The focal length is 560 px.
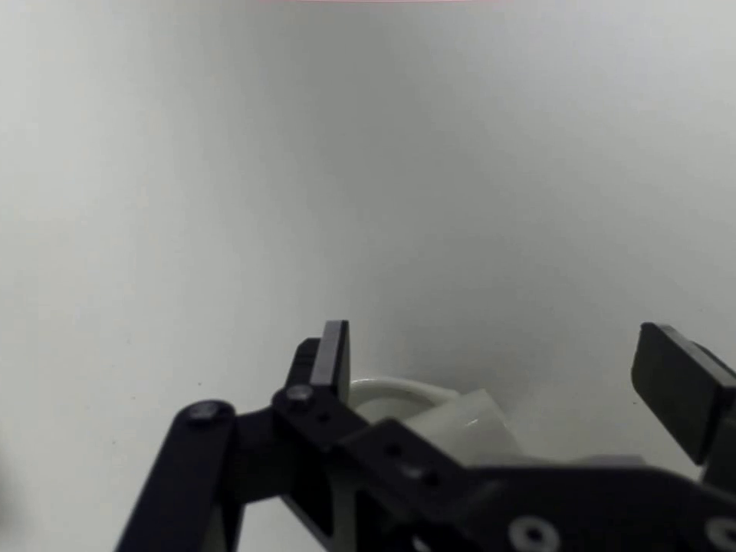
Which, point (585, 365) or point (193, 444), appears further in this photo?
point (585, 365)

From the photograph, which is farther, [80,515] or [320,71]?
[80,515]

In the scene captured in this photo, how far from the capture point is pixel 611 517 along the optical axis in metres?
0.077

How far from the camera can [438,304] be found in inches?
12.17

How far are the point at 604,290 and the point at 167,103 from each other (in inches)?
9.81

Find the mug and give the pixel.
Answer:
(468, 425)

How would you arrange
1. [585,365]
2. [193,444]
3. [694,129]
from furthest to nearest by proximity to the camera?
[585,365] → [694,129] → [193,444]

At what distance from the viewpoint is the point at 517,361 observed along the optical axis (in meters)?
0.315

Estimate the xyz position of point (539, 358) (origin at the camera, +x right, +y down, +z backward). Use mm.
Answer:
(97, 47, -314)

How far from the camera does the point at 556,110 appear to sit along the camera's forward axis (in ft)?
0.895

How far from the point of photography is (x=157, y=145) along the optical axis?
298 mm

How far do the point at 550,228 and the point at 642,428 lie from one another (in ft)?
0.444

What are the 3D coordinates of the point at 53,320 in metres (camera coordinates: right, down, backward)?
(-0.182, 0.026, -0.334)

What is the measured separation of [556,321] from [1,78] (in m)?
0.317

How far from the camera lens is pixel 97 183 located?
0.307m

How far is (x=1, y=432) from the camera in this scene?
0.362 m

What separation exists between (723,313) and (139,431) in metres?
0.347

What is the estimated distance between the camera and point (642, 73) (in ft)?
0.866
